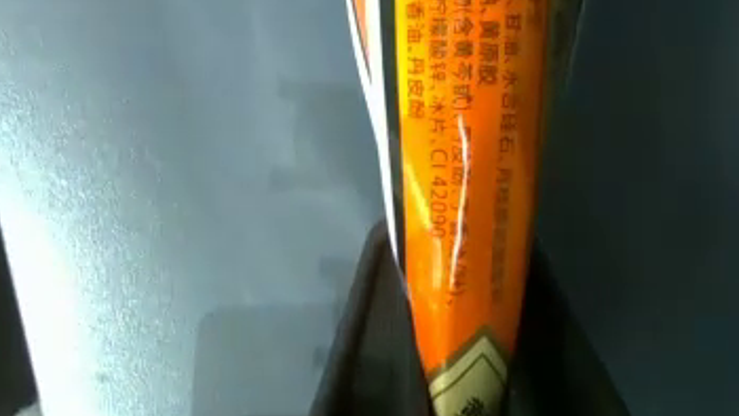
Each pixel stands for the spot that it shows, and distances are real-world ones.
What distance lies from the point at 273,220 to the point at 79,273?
0.04 m

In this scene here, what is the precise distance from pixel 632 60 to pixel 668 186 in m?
0.04

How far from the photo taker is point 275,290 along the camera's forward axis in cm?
16.0

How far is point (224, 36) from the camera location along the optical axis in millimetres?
171

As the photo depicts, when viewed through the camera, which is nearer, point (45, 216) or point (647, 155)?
point (45, 216)

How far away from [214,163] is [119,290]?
0.04 m

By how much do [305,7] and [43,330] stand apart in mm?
96

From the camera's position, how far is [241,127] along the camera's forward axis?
6.58 inches

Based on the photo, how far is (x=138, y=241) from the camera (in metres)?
0.15

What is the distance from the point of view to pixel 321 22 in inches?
6.96

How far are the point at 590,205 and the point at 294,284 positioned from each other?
79 millimetres

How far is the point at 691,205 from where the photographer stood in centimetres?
18.6

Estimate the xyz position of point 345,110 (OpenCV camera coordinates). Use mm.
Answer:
(-6, -23, 173)

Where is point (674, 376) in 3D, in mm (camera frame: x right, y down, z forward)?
(78, 44, 175)

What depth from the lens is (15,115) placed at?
0.15 meters

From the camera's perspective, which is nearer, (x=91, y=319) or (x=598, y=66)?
(x=91, y=319)

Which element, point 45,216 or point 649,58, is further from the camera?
point 649,58

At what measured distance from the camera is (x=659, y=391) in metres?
0.17

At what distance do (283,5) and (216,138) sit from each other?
0.04 m

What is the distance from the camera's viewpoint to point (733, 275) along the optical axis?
183mm

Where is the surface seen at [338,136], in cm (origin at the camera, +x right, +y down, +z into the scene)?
(-0.8, -1.7, 17.1)
